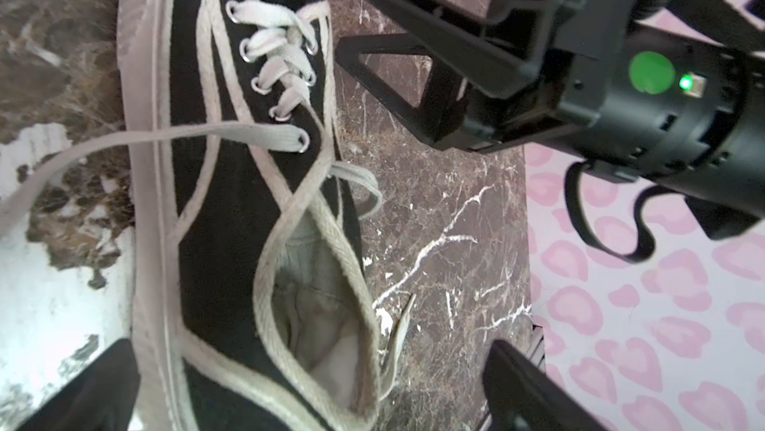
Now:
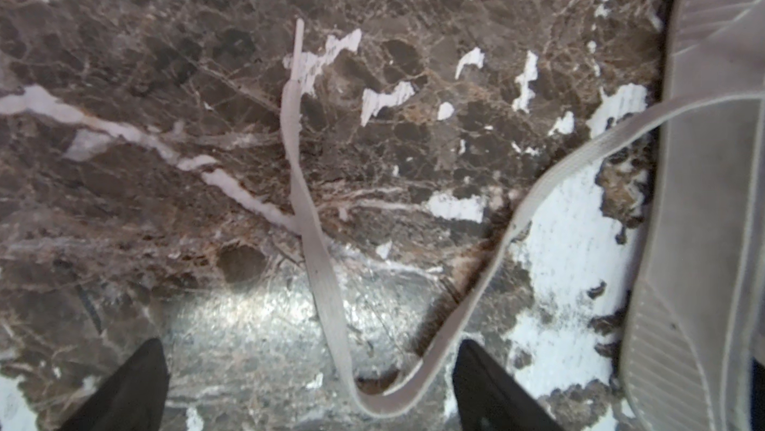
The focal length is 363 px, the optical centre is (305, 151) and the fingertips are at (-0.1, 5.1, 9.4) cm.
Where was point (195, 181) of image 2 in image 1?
out of view
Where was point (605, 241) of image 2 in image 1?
[75, 294]
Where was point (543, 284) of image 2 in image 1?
out of view
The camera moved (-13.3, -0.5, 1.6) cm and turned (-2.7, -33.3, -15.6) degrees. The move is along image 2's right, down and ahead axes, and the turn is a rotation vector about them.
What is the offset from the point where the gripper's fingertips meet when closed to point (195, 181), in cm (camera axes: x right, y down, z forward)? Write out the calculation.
Same point in image 1: out of view, so can't triangulate
Estimated depth ≈ 11.7 cm
Right of the camera = (x - centre x) · depth / focal length = (195 - 305) · 11.7 / 363 = -3.5 cm
Down from the camera = (y - centre y) · depth / focal length = (181 - 151) · 11.7 / 363 = 1.0 cm
From the fingertips = (right, down, depth) - fingertips = (-3.5, 1.0, 11.7) - (-0.1, 5.1, 9.4) = (-3.4, -4.1, 2.3) cm
If I closed now, would that point be between the fingertips? no
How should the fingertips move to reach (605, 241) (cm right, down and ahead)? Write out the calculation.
Same point in image 1: (75, 294)
Lens distortion: small
Without the rotation = (75, 294) rotated by (2.7, 33.3, 15.6) degrees = (289, 223)
Parallax in x = 289 - 605 = -316 px
Pixels from centre = 289 - 305 = -16 px
Depth = (focal length · move right - pixels from centre · move ahead) / parallax = (363 · (-13.3) - (-16) · 1.6) / (-316) = (-4827.9 - (-25.6)) / (-316) = -4802.3 / (-316) = 15.2 cm
Right of the camera ≈ 12.6 cm
Down from the camera ≈ 3.5 cm
From the fingertips = (right, down, depth) - fingertips = (12.6, 3.5, 15.2) - (-0.1, 5.1, 9.4) = (12.7, -1.6, 5.8) cm
If I closed now, would that point be between the fingertips? no
